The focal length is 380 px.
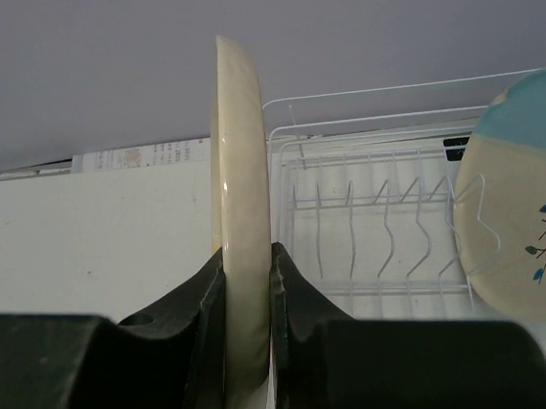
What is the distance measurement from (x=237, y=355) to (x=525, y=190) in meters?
0.32

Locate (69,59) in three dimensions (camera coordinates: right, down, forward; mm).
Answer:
(-246, -175, 449)

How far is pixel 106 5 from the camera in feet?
1.26

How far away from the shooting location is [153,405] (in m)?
0.05

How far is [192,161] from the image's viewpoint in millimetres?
567

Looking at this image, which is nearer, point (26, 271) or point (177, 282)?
point (177, 282)

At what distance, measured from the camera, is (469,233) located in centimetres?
38.9

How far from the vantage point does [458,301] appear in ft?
1.29

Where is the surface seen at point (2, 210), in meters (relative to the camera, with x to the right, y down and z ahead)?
(-0.442, 0.009, 0.601)

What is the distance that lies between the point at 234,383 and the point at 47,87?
52.5 cm

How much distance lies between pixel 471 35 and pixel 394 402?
1.552 ft

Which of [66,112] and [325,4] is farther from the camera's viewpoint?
[66,112]

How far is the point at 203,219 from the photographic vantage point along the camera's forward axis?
50.8 cm

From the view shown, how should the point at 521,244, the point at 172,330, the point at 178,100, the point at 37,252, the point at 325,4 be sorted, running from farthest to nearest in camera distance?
the point at 37,252 > the point at 178,100 > the point at 325,4 > the point at 521,244 > the point at 172,330

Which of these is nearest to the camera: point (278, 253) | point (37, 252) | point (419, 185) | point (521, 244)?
point (278, 253)

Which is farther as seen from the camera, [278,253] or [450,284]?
[450,284]

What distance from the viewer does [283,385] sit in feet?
0.18

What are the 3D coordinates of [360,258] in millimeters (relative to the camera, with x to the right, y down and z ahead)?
(102, 62, 437)

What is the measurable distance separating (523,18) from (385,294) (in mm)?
320

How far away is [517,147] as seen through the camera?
13.12 inches

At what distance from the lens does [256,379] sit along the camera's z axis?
105mm

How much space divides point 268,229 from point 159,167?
493 millimetres
